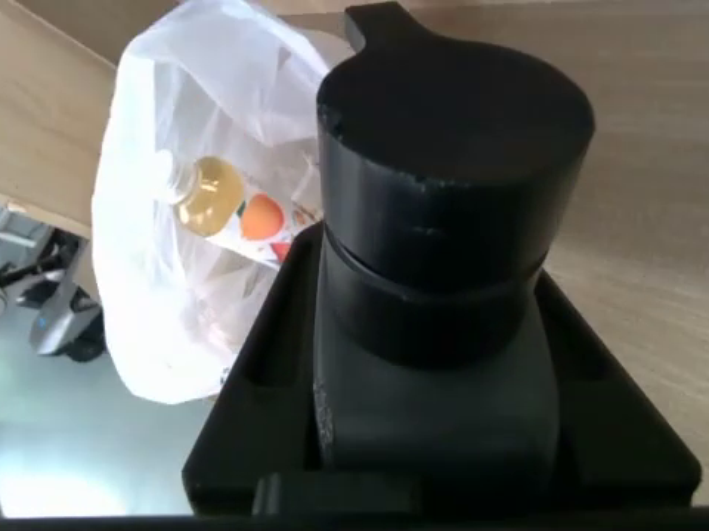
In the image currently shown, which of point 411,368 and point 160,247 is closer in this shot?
point 411,368

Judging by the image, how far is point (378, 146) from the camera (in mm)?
56

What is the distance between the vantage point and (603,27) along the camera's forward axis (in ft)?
1.278

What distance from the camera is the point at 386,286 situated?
0.213 ft

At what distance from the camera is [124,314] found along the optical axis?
427 mm

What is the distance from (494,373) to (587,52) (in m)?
0.409

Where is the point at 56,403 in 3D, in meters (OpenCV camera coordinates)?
(-1.246, 0.579, 2.019)

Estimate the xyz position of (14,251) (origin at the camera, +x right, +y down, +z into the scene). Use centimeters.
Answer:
(-182.1, -7.5, 257.7)

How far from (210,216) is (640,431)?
35.6cm

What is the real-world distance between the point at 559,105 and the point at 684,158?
1.103 feet

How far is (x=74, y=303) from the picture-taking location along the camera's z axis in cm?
176.5

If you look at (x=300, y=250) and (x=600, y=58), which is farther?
(x=600, y=58)

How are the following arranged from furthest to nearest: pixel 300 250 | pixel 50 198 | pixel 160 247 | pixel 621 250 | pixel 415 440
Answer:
pixel 50 198
pixel 160 247
pixel 621 250
pixel 300 250
pixel 415 440

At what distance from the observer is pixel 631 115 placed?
0.355 m

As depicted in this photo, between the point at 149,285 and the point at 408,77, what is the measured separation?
417mm

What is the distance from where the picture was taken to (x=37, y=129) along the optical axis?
70.1 cm

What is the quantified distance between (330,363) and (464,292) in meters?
0.024

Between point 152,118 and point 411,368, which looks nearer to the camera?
point 411,368

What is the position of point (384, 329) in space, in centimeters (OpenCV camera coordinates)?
(0.4, 0.9, 7.0)

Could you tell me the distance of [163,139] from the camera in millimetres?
382

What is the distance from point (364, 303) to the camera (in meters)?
0.069

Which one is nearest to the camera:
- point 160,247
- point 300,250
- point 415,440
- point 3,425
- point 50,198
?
point 415,440

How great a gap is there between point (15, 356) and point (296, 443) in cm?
285.5
